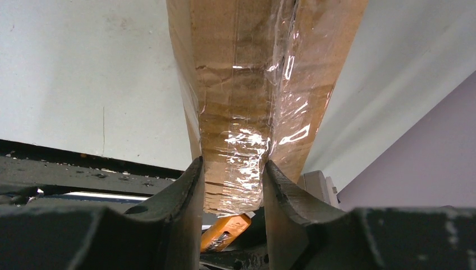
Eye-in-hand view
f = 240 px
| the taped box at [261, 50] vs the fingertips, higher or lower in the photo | higher |
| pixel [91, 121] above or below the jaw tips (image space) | above |
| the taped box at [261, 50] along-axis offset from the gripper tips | 1.1 cm |
